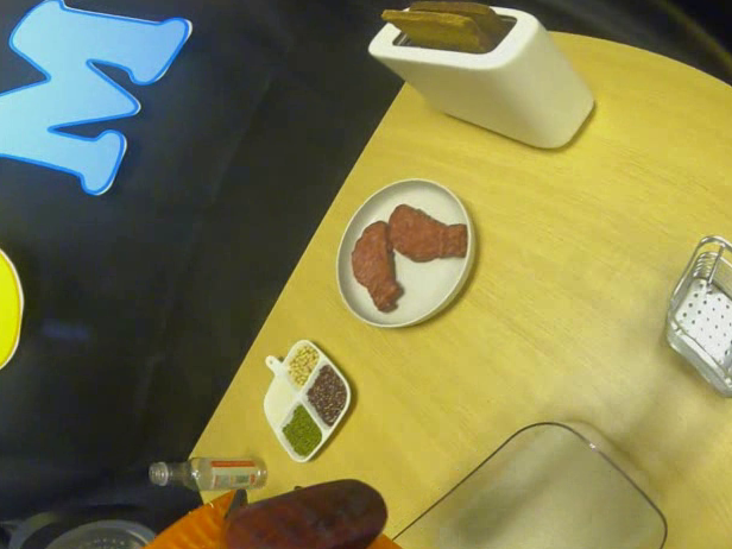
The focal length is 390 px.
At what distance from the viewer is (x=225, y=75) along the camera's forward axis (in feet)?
1.679

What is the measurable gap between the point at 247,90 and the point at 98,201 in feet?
1.025

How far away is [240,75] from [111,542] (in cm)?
78.2

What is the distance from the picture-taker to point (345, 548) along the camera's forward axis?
62 millimetres

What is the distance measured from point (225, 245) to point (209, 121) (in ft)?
0.789

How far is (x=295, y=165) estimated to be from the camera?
0.630 meters

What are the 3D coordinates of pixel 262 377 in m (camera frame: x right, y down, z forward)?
(-0.174, 0.198, 0.611)

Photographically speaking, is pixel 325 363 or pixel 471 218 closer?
pixel 471 218

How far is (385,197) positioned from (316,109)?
0.859ft

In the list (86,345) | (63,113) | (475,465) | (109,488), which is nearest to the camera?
(475,465)

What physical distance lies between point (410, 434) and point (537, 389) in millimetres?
159

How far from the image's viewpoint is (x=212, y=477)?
1.480ft

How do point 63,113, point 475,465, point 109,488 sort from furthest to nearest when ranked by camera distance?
point 109,488 > point 63,113 > point 475,465

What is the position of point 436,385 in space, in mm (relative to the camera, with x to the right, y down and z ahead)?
(82, 133, 398)

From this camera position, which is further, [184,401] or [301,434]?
[184,401]

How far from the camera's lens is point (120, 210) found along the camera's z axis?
0.490 m

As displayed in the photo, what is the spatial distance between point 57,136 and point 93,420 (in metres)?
0.594

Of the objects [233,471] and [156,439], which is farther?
[156,439]

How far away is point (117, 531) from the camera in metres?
0.267

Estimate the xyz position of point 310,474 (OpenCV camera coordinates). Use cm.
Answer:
(-6.6, 31.8, 46.7)

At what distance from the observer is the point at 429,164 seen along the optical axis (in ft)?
1.650

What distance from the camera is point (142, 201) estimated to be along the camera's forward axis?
0.506 meters

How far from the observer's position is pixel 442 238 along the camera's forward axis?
0.436 m
